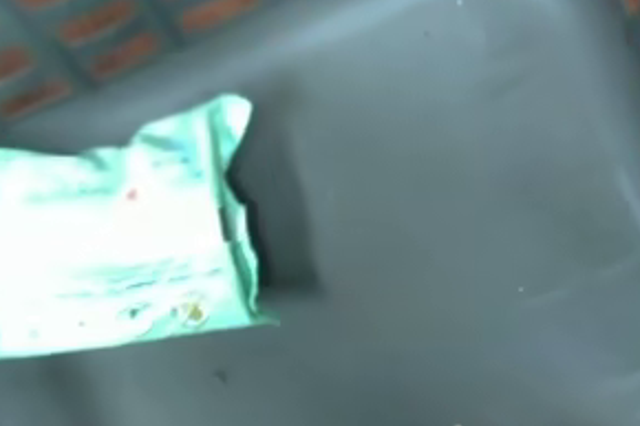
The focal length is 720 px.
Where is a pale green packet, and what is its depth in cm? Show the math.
Position in the image: (96, 232)
Endpoints: (85, 153), (115, 345)
Size in the image = √((115 − 85)² + (345 − 153)²) = 194 px
Physical size ≈ 7.4 cm
Depth = focal length × physical size ÷ size in the image = 720 × 7.4 ÷ 194 = 27.5 cm
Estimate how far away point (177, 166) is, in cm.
26.7
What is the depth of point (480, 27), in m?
0.285
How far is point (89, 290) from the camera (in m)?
0.263
